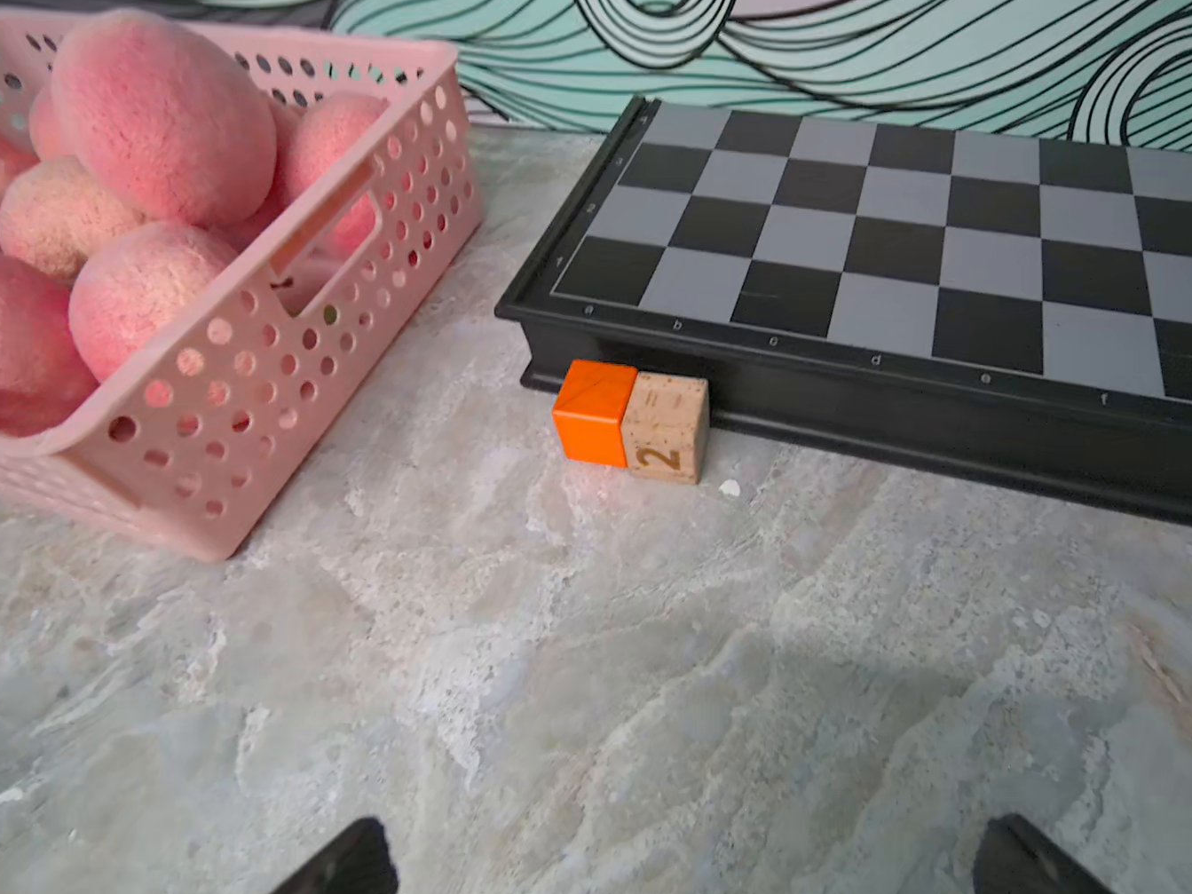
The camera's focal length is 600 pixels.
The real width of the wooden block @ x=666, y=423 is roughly 3 cm.
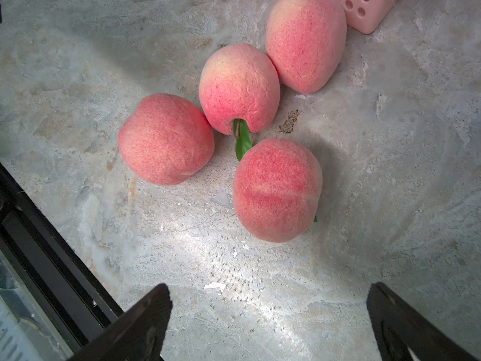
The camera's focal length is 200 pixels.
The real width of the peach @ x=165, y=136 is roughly 8 cm.
